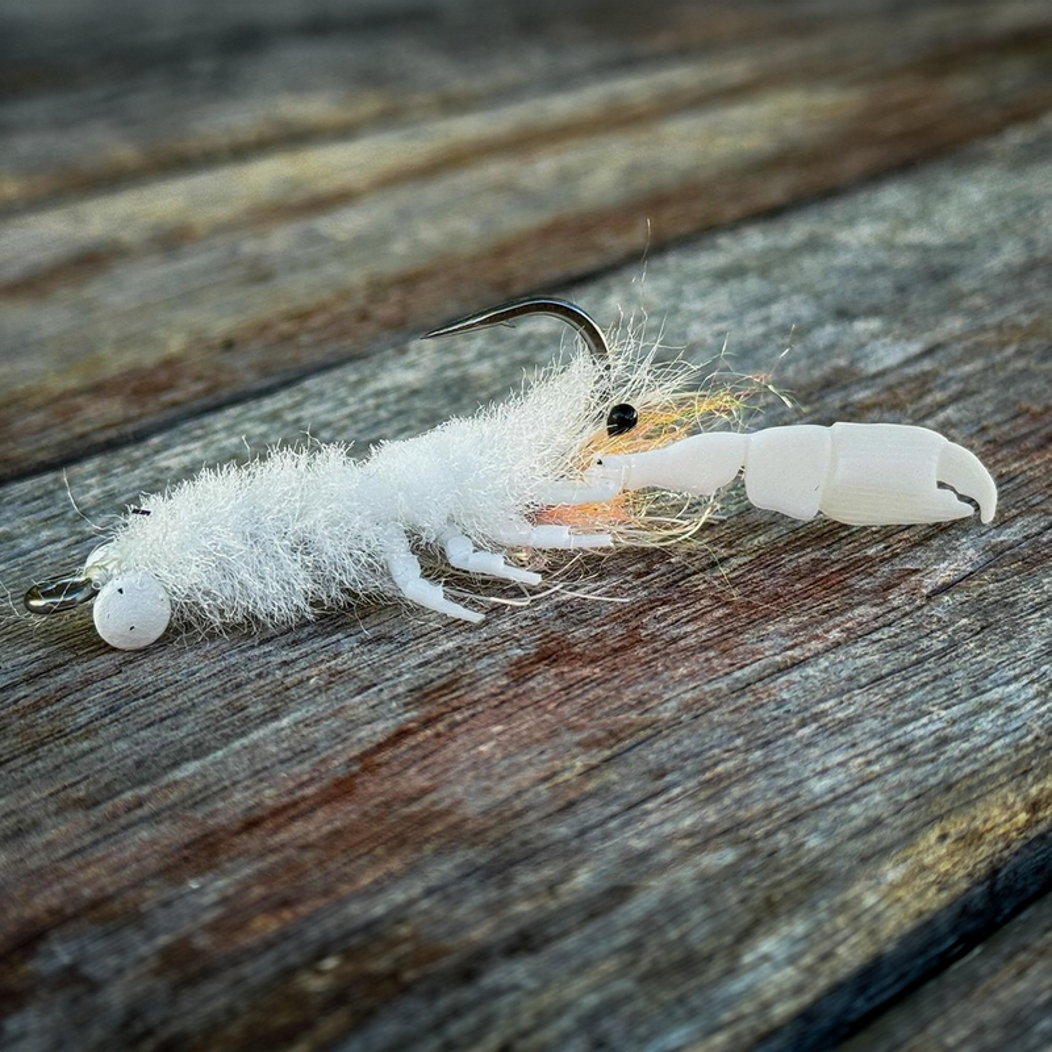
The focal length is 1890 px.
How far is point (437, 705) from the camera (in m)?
0.116
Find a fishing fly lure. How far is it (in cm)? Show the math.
Position in the image: (492, 495)
Edge pixels: (25, 600), (972, 455)
Size in the image = √((972 − 25)² + (600 − 455)²) = 958 px
Actual size ≈ 6.4 cm
Distance from the camera = focal length × actual size / size in the image = 1890 × 6.4 / 958 = 12.6 cm
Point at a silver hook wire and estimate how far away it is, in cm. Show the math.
Position in the image: (527, 310)
Edge pixels: (425, 333), (601, 329)
Size in the image = √((601 − 425)² + (333 − 329)²) = 176 px
Actual size ≈ 1.2 cm
Distance from the camera = focal length × actual size / size in the image = 1890 × 1.2 / 176 = 12.9 cm
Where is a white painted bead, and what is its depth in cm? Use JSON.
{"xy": [132, 610], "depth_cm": 12.1}
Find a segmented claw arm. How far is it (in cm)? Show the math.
Position in the image: (819, 471)
Edge pixels: (587, 471), (993, 483)
Size in the image = √((993 − 587)² + (483 − 471)²) = 406 px
Actual size ≈ 2.7 cm
Distance from the camera = focal length × actual size / size in the image = 1890 × 2.7 / 406 = 12.6 cm
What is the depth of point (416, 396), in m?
0.151
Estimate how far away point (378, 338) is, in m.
0.161
